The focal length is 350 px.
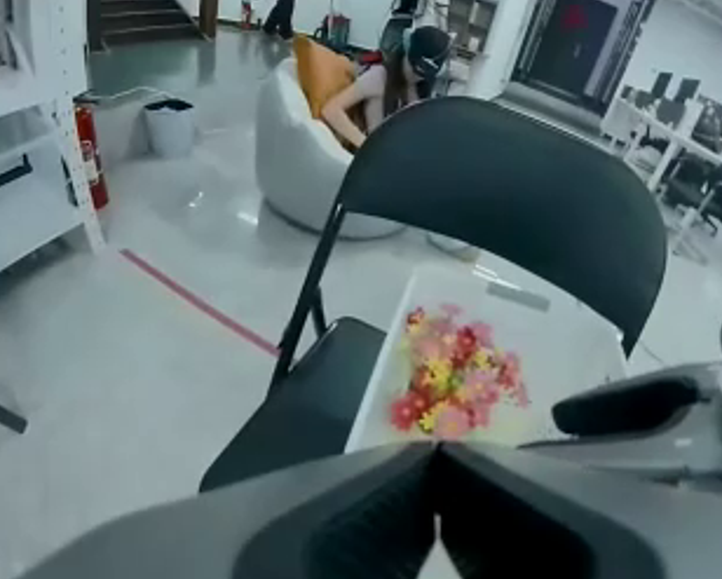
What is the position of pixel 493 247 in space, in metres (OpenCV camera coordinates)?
(0.166, -0.053, 0.421)

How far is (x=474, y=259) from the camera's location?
148.3 centimetres

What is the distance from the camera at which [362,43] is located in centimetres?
366.5

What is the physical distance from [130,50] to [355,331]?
3.821 meters

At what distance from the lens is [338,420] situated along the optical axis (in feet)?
1.555

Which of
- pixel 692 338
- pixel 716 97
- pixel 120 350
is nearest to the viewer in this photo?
pixel 120 350

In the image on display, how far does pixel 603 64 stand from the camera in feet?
13.365

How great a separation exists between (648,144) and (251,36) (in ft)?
16.407

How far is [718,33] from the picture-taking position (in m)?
2.622

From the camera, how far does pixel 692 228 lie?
96.35 inches

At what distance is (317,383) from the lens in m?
0.515

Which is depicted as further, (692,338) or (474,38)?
(474,38)

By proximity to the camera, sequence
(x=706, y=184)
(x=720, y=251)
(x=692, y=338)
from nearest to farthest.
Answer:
(x=692, y=338) < (x=706, y=184) < (x=720, y=251)

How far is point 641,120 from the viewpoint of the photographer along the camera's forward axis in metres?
3.234

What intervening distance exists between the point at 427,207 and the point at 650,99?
15.367 feet

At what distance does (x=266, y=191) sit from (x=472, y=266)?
0.917 meters

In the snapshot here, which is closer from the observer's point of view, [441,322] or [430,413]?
[430,413]

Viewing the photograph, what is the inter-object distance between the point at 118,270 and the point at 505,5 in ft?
13.158

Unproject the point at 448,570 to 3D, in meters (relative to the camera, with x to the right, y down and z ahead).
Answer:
(0.084, 0.317, 0.332)

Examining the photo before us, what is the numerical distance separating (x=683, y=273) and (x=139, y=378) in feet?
9.443

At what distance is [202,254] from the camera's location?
1.273m

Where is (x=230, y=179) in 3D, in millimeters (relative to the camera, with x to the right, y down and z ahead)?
(-646, -525, 1673)

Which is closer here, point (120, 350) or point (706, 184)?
point (120, 350)
